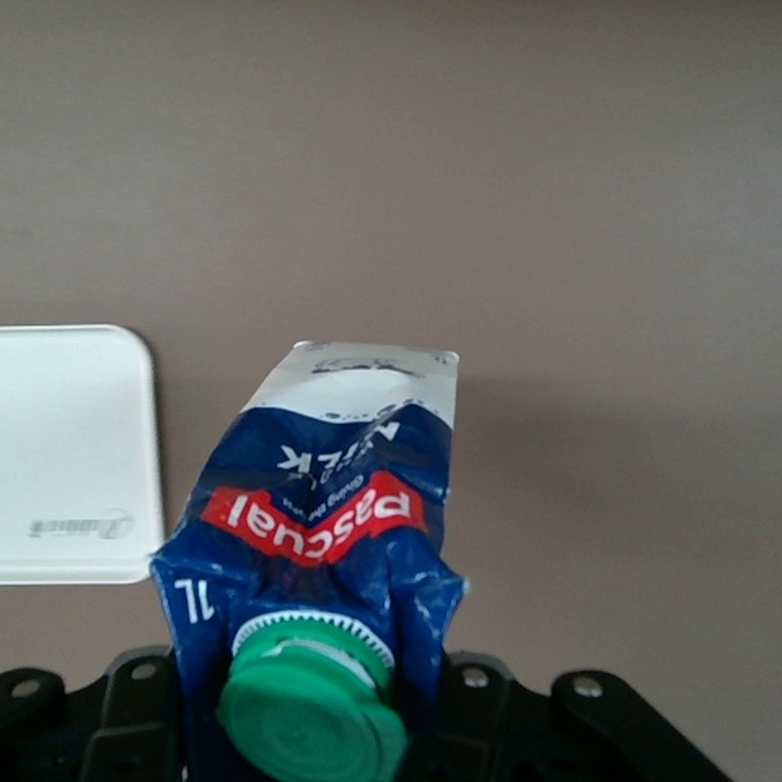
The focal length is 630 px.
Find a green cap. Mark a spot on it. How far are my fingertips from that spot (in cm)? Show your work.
Where the fingertips would meet: at (317, 623), depth: about 16.4 cm
Green cap: at (302, 709), depth: about 10.1 cm
Ahead = object depth - fingertip depth = 10.1 - 16.4 = -6.3 cm
Right of the fingertips: about 0.2 cm
Down from the fingertips: about -0.9 cm
Total distance = sqrt(ahead^2 + right^2 + down^2) = sqrt((-6.3)^2 + 0.2^2 + (-0.9)^2) = 6.4 cm
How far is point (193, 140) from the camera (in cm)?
48.8
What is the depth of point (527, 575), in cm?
54.3
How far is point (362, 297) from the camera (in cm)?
50.6
